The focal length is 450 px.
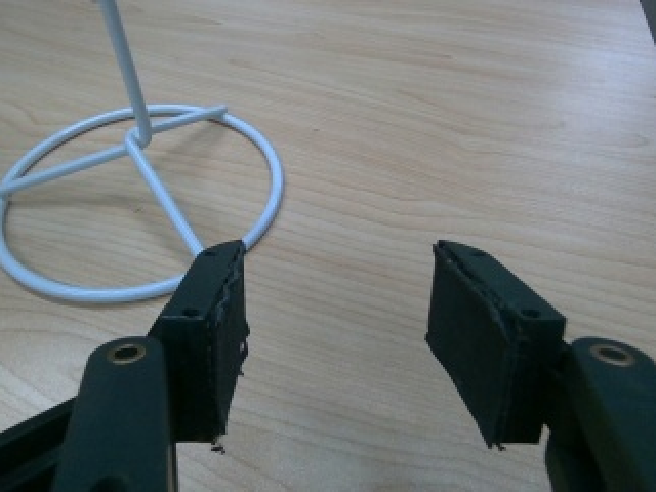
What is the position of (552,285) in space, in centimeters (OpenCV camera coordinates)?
(8.9, 1.6, 18.4)

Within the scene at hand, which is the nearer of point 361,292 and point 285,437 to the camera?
point 285,437

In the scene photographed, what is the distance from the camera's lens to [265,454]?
13.5cm

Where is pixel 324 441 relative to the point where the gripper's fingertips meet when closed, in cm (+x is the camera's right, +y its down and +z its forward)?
(-0.3, 5.5, 2.6)

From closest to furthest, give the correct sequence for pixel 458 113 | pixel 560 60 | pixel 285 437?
pixel 285 437 → pixel 458 113 → pixel 560 60

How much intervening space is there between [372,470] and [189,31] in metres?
0.32

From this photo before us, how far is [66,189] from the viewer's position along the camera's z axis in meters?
0.21

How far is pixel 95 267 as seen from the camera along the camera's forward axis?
17.9cm

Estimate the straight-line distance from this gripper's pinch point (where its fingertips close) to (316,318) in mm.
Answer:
60

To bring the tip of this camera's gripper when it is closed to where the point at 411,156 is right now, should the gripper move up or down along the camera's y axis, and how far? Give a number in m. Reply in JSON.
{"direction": "up", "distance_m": 0.053}

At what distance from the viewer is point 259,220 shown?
0.644 feet

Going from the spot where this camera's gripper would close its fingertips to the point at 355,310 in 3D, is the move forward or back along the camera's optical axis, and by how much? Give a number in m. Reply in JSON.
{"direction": "forward", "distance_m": 0.059}

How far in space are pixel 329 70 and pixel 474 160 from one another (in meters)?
0.12

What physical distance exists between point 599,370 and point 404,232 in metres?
0.14

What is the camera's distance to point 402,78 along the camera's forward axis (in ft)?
0.95

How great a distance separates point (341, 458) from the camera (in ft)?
0.45

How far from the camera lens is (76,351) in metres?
0.15

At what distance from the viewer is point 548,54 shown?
0.32 metres

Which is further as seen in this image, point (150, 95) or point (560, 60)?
point (560, 60)

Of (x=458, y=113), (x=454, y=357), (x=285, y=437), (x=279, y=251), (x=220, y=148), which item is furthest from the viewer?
(x=458, y=113)

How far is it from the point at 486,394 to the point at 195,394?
5.0cm

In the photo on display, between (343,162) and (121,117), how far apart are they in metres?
0.13

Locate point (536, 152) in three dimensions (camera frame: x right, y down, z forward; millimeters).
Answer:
(110, -49, 242)

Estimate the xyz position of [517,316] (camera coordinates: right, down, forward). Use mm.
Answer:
(30, 11, 72)

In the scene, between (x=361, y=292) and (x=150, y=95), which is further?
(x=150, y=95)

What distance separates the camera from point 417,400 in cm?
14.9

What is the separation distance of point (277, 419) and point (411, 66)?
248 mm
